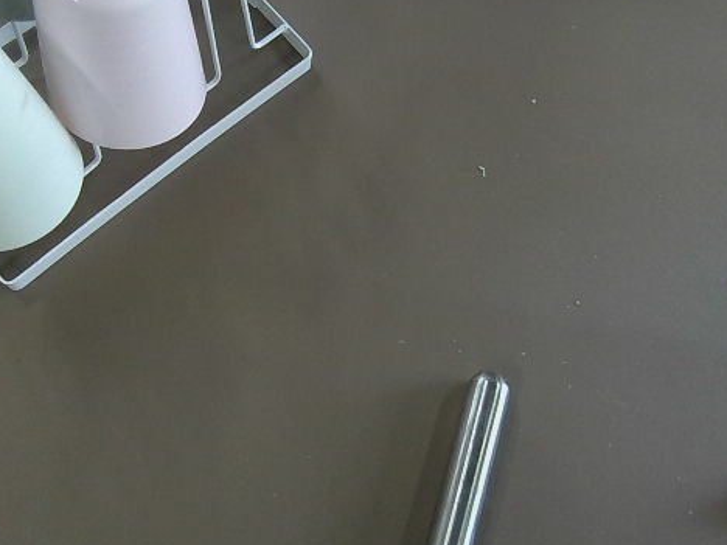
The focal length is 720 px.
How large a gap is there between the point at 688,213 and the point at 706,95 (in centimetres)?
9.1

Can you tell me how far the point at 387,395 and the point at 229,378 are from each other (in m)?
0.091

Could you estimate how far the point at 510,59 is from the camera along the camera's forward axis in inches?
19.24

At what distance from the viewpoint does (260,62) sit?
459 mm

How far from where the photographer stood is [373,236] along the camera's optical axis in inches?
17.37

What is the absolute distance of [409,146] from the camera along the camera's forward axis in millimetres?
461

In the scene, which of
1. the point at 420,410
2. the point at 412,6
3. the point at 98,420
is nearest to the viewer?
the point at 98,420

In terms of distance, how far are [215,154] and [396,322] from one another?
150 mm

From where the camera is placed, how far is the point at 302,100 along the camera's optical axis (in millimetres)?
458

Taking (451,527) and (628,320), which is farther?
(628,320)

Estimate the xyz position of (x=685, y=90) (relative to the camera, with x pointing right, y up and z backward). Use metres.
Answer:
(0.222, 0.125, -0.503)

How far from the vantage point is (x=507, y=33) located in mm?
494

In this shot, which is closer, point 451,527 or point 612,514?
point 451,527

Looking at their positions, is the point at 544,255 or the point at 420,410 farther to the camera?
the point at 544,255

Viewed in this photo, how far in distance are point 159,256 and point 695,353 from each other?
33.2cm

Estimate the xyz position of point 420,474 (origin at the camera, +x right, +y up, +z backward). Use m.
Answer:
(0.032, -0.114, -0.407)

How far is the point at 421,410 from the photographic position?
16.42 inches

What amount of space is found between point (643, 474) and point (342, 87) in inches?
11.79

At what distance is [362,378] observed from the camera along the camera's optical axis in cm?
41.7

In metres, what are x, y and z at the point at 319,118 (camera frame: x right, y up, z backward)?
(-0.028, 0.097, -0.457)

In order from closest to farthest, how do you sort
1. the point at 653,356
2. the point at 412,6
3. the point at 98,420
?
the point at 98,420, the point at 653,356, the point at 412,6

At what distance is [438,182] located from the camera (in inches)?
18.00

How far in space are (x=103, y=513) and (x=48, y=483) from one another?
0.107 ft
